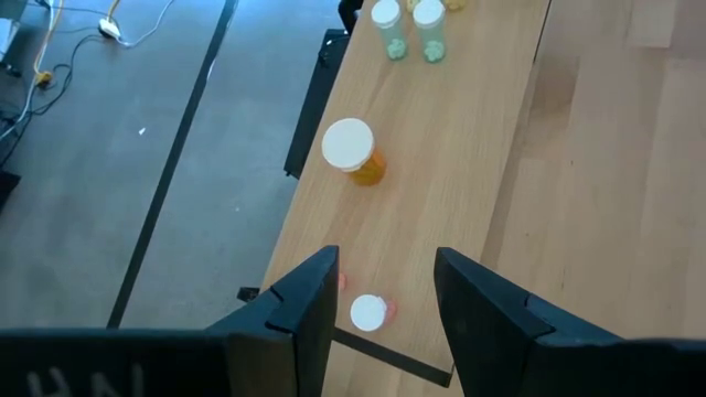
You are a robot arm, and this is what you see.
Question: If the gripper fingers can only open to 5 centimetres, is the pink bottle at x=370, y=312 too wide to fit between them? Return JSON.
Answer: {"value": false}

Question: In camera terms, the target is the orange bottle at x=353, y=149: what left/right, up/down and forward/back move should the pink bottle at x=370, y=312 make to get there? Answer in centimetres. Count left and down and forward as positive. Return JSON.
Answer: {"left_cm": 1.3, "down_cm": -12.8, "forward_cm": 1.7}

